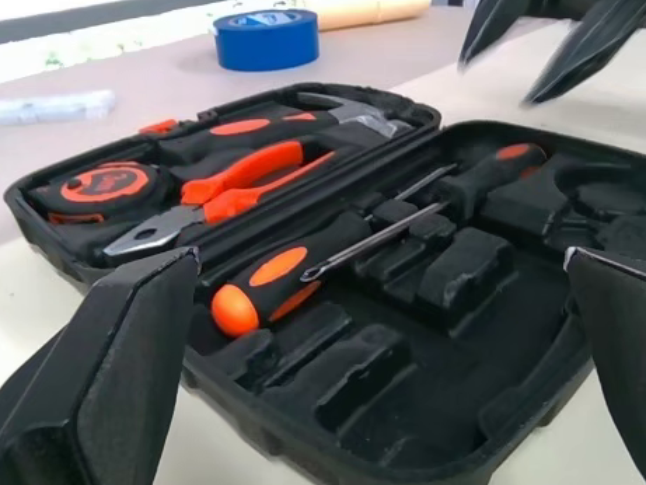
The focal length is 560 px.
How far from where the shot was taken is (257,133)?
335mm

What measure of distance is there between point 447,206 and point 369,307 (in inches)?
2.87

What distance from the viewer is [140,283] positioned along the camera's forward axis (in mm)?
80

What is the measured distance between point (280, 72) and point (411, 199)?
1.090ft

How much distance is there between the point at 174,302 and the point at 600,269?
0.231 ft

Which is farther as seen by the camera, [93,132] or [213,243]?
[93,132]

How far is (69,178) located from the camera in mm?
295

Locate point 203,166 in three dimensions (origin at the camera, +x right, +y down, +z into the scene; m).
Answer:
(-0.065, -0.042, 0.306)

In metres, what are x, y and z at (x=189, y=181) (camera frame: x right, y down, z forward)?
(-0.067, -0.031, 0.281)

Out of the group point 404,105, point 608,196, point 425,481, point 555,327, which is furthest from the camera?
point 404,105

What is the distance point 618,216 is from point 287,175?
0.525 ft

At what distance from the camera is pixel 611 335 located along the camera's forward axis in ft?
0.282

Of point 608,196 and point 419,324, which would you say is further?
point 608,196

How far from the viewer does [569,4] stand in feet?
0.772

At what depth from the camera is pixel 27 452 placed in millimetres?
58

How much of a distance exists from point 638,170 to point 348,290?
0.169 m

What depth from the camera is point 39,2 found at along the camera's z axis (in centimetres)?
73.3

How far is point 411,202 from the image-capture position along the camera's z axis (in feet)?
0.936

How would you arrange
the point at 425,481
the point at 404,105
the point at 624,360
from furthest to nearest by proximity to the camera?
the point at 404,105
the point at 425,481
the point at 624,360

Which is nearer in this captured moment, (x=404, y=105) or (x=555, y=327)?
(x=555, y=327)

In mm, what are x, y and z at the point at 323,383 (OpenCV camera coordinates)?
(0, 43, 170)

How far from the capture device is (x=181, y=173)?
303 millimetres

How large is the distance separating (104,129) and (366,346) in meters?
0.337
